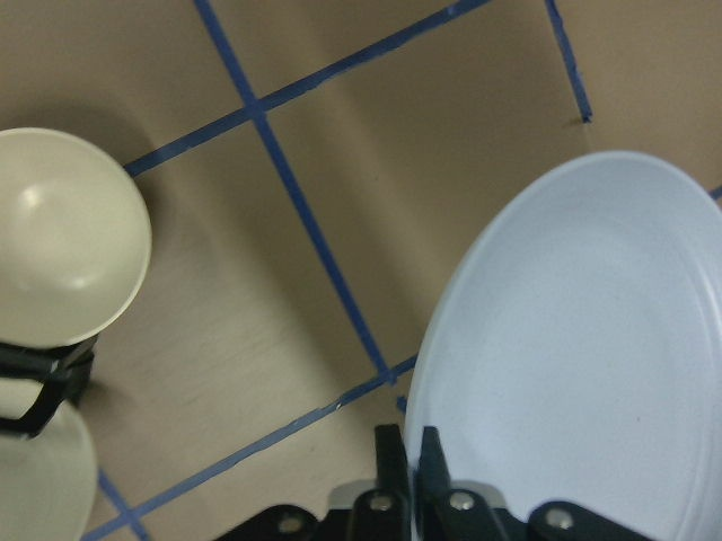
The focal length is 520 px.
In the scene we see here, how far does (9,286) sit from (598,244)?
373mm

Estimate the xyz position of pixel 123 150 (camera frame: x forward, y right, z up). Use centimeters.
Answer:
(37.8, -17.4, 8.8)

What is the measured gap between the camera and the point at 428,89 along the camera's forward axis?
1.337 ft

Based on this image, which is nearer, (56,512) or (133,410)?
(56,512)

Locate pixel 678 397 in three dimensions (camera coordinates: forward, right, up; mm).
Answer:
(230, 139, -55)

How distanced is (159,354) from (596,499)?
1.061ft

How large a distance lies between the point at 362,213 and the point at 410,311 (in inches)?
3.65

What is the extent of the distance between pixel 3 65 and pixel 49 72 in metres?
0.028

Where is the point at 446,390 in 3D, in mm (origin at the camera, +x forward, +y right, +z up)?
(183, 29, -41)

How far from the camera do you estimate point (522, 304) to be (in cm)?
19.7

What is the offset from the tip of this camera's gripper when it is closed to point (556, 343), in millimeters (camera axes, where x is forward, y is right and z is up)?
(44, 63, 30)

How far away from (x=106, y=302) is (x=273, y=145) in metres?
0.164

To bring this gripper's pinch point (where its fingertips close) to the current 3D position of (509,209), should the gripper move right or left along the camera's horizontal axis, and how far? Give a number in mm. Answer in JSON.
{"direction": "right", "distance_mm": 36}

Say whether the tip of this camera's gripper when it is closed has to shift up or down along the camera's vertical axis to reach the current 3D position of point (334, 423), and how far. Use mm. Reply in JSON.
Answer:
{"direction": "down", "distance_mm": 72}

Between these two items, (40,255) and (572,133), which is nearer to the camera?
(40,255)

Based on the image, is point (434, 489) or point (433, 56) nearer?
point (434, 489)

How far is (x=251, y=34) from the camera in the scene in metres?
0.377

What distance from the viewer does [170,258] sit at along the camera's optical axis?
1.305ft

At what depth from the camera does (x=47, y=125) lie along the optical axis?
0.366 m

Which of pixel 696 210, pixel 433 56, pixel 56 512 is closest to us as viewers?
pixel 696 210

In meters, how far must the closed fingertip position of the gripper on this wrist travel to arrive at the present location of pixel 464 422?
0.037

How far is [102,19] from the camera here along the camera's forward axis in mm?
359

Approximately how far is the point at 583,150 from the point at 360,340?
24.7 centimetres

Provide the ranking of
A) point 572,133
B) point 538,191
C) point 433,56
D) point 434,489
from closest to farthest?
point 434,489 < point 538,191 < point 433,56 < point 572,133

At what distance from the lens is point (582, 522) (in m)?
0.103

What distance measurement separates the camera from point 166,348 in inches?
16.17

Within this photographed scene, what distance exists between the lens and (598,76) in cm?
43.0
